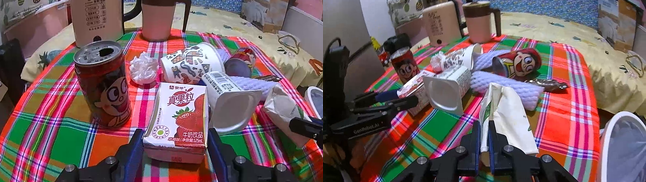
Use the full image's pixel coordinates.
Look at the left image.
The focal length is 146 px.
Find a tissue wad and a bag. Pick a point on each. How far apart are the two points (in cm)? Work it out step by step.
Tissue wad: at (144, 67), depth ≈ 19.6 cm
Bag: at (281, 103), depth ≈ 14.7 cm
Difference in the image plane ≈ 18.4 cm
Depth difference = 19.6 - 14.7 = 4.9 cm
Total distance = sqrt(difference in the image plane^2 + depth difference^2) = sqrt(18.4^2 + 4.9^2) = 19.0 cm
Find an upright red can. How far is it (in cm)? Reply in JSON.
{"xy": [102, 83], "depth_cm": 11.3}
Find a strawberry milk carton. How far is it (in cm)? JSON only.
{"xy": [178, 120], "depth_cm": 12.2}
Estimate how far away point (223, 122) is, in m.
0.153
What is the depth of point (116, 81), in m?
0.122
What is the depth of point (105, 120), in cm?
14.3
